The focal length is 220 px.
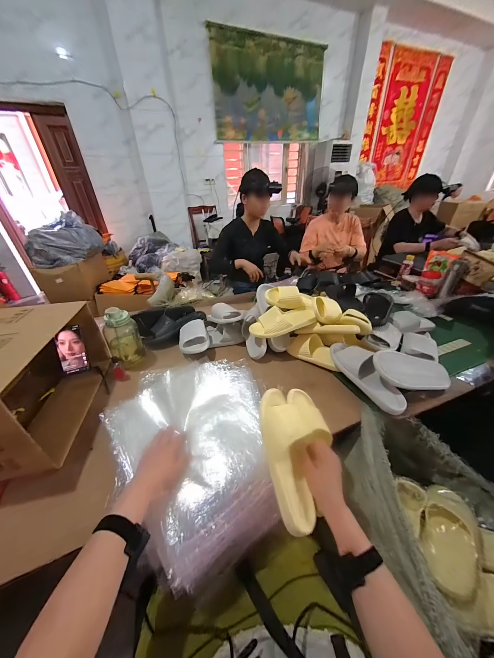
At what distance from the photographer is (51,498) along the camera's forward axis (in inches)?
19.28

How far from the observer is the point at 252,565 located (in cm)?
44.1

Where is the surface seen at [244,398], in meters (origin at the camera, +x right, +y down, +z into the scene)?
(-0.006, 0.203, 0.653)

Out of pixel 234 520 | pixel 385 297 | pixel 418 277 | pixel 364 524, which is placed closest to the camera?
pixel 234 520

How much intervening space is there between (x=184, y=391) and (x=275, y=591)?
0.467 meters

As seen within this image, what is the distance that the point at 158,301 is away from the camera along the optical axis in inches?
46.69

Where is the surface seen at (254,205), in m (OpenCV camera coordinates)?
(0.046, -0.741, 1.331)

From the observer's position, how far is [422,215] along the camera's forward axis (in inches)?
76.44

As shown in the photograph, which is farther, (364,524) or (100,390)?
(100,390)

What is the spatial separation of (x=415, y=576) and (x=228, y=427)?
0.445 m

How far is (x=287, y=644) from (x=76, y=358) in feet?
2.804

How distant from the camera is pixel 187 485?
0.457m

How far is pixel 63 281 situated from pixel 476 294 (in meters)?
3.138

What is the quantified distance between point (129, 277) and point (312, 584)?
9.069 ft

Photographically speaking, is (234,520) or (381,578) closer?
(381,578)

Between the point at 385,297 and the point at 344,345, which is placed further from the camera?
the point at 385,297

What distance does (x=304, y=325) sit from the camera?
0.791m

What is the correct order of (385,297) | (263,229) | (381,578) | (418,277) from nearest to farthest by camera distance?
1. (381,578)
2. (385,297)
3. (418,277)
4. (263,229)

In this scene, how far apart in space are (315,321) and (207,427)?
492mm

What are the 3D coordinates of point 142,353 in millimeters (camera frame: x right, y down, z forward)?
(-397, 91, 841)

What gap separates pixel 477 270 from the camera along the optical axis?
1171 millimetres

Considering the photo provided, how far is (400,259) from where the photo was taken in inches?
61.31

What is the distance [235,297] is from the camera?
1.394 meters
